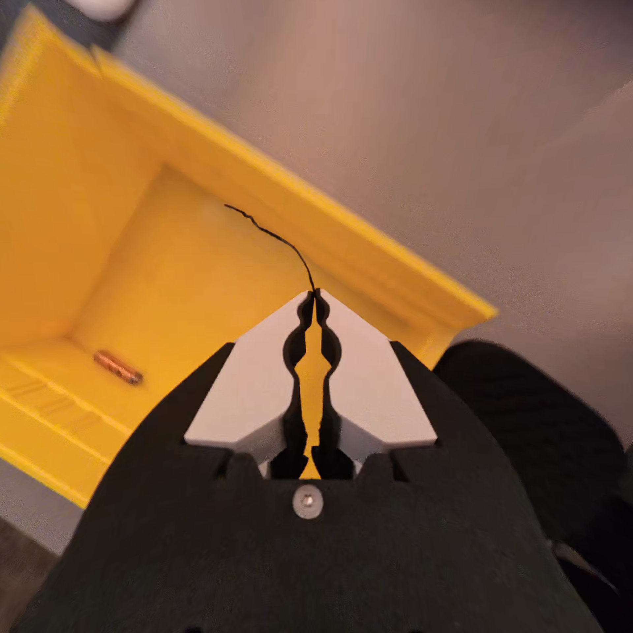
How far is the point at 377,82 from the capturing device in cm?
22.8

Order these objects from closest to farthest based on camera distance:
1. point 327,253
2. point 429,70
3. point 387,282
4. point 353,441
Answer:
point 353,441 → point 387,282 → point 327,253 → point 429,70

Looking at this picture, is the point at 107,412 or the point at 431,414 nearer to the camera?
the point at 431,414

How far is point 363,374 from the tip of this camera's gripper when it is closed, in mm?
78

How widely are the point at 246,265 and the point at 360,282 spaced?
4.13 inches

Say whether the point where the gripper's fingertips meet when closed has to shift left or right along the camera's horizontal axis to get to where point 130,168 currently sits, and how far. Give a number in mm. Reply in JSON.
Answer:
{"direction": "left", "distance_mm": 149}

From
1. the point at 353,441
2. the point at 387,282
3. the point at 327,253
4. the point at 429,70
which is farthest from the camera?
the point at 429,70

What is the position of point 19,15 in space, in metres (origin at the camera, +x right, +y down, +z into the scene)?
(-0.257, -0.260, 0.229)

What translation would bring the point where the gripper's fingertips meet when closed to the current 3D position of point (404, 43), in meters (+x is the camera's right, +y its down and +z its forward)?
(0.075, -0.218, 0.072)

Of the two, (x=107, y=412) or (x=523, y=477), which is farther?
(x=523, y=477)

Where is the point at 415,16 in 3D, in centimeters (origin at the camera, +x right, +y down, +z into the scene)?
(8.4, -25.2, 22.3)

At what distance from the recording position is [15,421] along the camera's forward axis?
163 mm

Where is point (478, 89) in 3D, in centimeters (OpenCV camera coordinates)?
(13.9, -19.4, 22.7)

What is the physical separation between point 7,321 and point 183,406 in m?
0.224

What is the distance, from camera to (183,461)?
0.061 meters

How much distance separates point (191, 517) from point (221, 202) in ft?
0.793

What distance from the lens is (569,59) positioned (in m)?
0.223

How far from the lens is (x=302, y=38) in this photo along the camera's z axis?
0.226 m

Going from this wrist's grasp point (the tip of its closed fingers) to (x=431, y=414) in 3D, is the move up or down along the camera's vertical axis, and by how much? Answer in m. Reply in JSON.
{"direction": "down", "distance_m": 0.040}

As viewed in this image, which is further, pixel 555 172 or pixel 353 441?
pixel 555 172

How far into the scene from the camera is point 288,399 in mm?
75

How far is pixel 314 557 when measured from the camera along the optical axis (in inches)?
1.71

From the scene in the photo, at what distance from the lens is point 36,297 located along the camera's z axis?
0.202 metres

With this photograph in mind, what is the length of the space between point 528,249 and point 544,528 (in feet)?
0.795

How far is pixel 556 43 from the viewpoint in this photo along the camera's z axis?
22.3cm

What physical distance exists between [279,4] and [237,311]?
0.863ft

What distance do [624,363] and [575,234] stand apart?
0.125 m
